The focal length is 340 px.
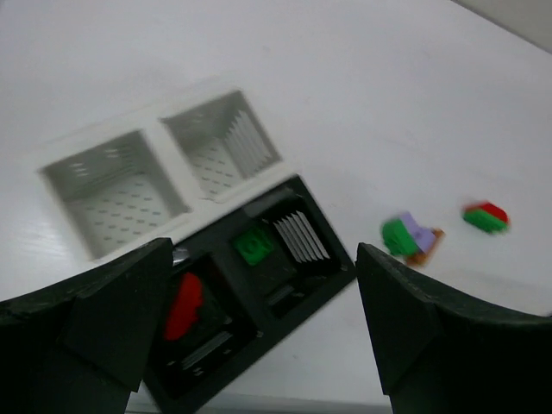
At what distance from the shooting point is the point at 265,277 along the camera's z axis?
1.230ft

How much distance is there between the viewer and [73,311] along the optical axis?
0.078 metres

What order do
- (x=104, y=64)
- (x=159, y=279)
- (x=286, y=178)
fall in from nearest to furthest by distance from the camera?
1. (x=159, y=279)
2. (x=286, y=178)
3. (x=104, y=64)

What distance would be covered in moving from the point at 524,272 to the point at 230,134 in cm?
53.3

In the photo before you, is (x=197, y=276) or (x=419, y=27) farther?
(x=419, y=27)

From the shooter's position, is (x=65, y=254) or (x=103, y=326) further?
(x=65, y=254)

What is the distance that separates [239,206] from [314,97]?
268 millimetres

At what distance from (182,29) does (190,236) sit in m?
0.306

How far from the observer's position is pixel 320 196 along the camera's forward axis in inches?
17.66

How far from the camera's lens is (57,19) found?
0.374 m

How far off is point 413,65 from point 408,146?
14.9 centimetres

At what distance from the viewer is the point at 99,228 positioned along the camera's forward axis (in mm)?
327

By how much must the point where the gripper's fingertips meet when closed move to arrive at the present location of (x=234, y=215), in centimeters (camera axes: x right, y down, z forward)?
(-2.7, -1.3, 12.0)

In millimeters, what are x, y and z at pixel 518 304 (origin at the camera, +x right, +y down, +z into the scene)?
(388, 152, 535)

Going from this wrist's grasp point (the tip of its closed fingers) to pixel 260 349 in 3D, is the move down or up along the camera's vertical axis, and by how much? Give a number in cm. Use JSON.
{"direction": "down", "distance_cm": 8.9}

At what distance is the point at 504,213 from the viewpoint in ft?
1.692

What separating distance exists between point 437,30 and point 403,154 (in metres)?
0.266

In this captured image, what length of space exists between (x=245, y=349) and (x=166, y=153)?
15.9cm

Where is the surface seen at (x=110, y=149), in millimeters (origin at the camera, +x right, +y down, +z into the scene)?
(-128, -47, 261)

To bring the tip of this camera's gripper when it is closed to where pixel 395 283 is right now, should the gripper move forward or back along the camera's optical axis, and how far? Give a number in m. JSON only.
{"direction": "back", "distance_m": 0.051}

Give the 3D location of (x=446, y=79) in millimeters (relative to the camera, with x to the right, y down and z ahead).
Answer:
(293, -224, 577)

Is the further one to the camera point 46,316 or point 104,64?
point 104,64

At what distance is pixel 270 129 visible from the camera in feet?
0.965

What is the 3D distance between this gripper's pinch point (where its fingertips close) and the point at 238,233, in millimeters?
119

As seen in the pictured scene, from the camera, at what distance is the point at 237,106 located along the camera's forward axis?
1.014 feet

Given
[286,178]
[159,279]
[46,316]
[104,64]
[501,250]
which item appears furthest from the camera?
[501,250]

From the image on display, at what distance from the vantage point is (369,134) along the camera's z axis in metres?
0.496
